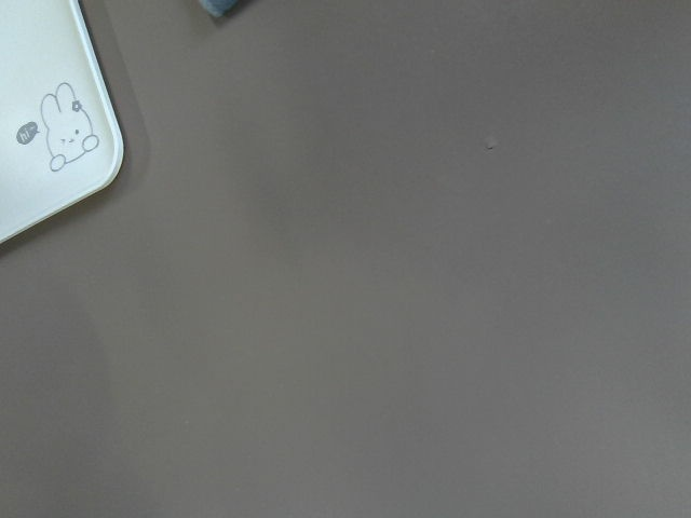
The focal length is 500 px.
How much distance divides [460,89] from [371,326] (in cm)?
15.8

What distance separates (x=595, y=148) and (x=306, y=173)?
177 mm

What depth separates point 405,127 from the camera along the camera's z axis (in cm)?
31.1

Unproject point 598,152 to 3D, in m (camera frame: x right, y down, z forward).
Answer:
(0.138, -0.057, 0.273)

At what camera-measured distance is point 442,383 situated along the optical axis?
0.316 m

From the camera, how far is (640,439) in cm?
27.7

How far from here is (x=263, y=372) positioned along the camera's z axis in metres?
0.365

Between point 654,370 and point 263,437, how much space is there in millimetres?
260

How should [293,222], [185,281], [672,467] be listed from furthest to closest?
[185,281], [293,222], [672,467]

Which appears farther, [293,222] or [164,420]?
[164,420]

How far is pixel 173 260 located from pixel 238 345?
0.085 m

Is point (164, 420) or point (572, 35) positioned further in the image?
point (164, 420)

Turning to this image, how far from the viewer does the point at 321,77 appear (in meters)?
0.329

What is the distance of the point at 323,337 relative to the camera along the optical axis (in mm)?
345

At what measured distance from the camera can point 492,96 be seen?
0.954 feet

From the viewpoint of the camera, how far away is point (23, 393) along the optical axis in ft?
1.539

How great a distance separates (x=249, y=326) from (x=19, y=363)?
26.1 cm

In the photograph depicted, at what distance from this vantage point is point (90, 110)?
405mm

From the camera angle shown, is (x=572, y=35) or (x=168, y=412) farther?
(x=168, y=412)

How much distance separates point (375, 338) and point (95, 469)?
0.979ft

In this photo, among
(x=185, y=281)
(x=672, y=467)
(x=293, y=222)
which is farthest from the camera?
(x=185, y=281)

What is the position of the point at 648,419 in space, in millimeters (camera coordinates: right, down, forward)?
(167, 90, 275)

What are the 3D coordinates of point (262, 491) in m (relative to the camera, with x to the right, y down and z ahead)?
(-0.063, 0.176, 0.375)
